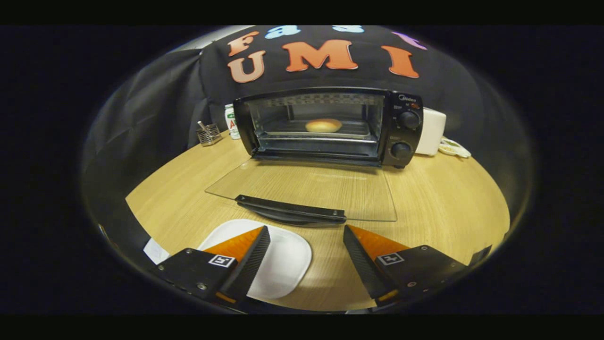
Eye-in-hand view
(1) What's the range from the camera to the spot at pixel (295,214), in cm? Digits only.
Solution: 18.9
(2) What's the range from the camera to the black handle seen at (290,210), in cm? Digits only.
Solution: 18.8
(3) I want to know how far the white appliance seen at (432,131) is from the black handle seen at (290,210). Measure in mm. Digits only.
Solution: 369
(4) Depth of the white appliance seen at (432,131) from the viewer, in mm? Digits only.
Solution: 262
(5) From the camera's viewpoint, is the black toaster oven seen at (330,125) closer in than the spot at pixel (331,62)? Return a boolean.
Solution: true
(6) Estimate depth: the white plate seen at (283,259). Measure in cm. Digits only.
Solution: 15.4
